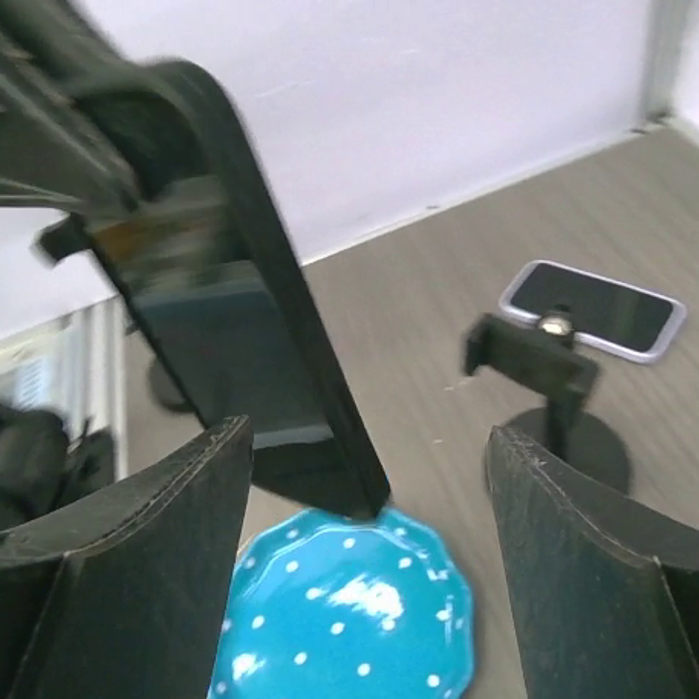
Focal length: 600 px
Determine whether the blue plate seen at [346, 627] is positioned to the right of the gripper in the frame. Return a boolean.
false

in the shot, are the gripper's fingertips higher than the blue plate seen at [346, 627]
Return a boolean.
true

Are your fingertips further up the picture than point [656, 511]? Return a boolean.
true

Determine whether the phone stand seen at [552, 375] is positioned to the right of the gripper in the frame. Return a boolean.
true

